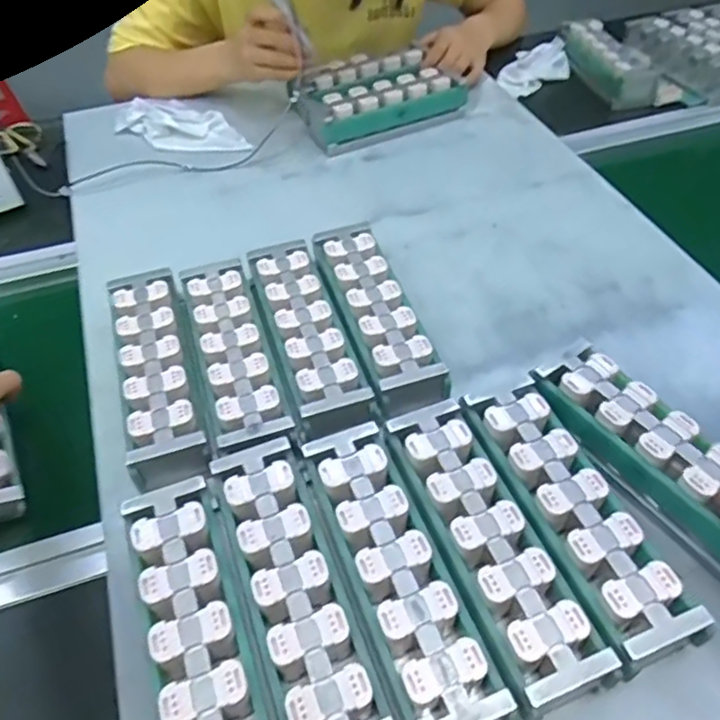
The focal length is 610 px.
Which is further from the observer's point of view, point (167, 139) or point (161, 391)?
point (167, 139)

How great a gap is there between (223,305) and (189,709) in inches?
11.57

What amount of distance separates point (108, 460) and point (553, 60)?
833 millimetres

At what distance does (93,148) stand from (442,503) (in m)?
0.637

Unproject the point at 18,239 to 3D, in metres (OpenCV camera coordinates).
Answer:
(-0.388, -0.137, 0.697)

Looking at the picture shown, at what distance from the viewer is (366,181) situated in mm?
703

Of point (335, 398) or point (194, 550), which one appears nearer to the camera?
point (194, 550)

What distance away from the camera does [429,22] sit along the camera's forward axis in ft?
3.660

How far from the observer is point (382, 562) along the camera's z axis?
35.7 centimetres

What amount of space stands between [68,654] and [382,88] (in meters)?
0.663

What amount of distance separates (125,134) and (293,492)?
0.584 metres

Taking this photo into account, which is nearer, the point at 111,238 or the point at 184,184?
the point at 111,238

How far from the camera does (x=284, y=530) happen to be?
371mm

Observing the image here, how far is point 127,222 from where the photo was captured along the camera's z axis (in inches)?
25.68

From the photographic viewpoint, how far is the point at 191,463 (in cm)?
43.1

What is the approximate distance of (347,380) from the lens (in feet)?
1.466

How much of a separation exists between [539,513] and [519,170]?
1.501 ft

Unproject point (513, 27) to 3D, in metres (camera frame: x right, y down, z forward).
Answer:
(0.249, -0.540, 0.996)

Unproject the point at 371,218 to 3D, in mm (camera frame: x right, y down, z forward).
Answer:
(12, -153, 662)

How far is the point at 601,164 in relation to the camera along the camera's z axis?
121.4 cm

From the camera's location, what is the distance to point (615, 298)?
1.825 feet

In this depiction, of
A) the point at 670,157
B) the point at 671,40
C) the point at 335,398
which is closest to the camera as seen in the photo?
the point at 335,398

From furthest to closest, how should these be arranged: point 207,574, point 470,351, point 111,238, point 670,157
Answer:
point 670,157 → point 111,238 → point 470,351 → point 207,574
